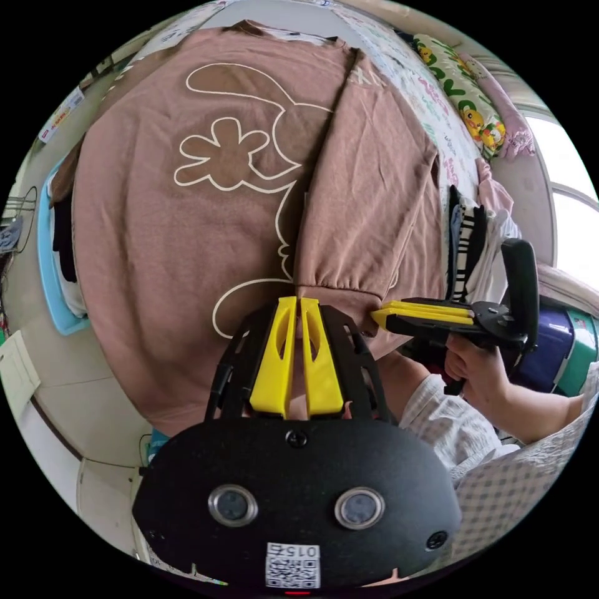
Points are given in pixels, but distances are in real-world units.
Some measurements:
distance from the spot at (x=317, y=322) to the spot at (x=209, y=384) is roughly 11.7 cm
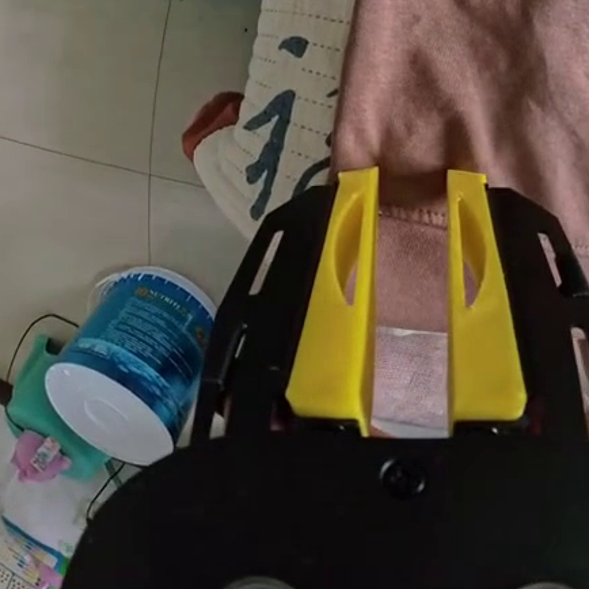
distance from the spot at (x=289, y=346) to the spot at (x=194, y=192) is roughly 51.9 cm
